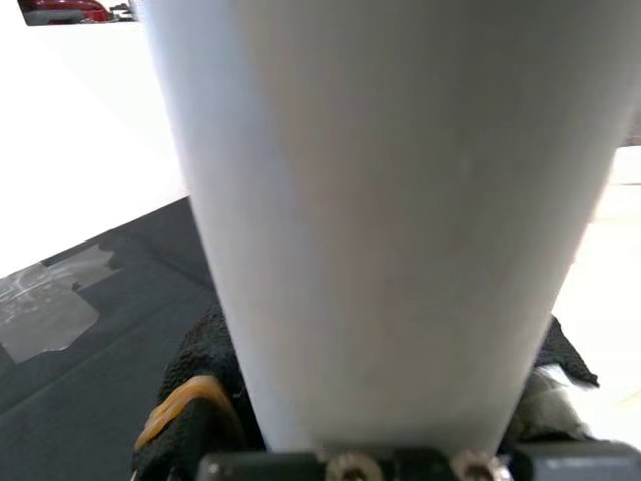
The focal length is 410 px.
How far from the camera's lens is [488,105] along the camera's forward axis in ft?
0.129

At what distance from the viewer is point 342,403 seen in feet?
0.204

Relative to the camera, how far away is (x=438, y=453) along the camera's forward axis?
6.2 cm

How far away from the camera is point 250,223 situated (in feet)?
0.164

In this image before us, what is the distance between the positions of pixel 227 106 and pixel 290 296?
2.5 centimetres

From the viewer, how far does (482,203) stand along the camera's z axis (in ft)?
0.146

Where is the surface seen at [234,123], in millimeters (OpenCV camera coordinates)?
(-10, -12, 44)

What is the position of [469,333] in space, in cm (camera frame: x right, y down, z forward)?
(2.0, 1.3, 5.4)

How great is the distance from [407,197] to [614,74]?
2.4 centimetres

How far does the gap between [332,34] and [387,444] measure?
6.1 centimetres

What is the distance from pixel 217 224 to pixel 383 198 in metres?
0.023

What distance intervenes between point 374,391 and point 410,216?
29 mm

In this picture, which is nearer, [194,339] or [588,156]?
[588,156]

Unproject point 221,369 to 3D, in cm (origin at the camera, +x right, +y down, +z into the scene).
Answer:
(-1.6, 2.1, 6.5)

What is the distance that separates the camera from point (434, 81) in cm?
3.8

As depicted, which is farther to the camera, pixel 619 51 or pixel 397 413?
pixel 397 413

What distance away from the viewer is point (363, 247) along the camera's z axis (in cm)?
4.7

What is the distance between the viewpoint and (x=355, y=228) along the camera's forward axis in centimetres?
4.6

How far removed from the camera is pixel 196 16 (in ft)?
0.135
